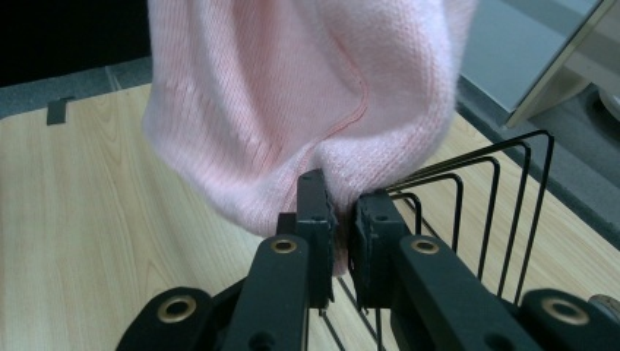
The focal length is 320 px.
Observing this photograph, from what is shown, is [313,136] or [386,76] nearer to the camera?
[386,76]

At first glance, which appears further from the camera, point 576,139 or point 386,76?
point 576,139

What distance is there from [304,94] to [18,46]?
1551 millimetres

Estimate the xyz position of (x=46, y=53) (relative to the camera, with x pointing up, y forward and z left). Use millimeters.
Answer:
(470, 1215, 1014)

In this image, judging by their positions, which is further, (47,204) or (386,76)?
(47,204)

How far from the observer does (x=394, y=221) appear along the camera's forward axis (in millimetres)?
77

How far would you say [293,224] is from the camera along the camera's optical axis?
0.278ft

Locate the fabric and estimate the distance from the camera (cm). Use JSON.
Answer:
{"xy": [293, 110], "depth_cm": 13.6}

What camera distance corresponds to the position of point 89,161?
380 millimetres

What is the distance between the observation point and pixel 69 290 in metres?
0.291

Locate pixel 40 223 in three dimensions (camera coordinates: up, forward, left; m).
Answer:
(-0.050, 0.328, 0.280)

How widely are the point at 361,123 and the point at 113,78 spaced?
5.137 feet

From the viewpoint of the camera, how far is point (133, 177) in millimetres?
371

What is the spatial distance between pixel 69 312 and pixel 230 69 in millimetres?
285

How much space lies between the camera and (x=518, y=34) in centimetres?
120.6

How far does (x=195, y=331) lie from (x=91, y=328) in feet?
0.988

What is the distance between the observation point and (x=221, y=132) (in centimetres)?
15.0

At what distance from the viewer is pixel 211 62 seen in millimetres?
130
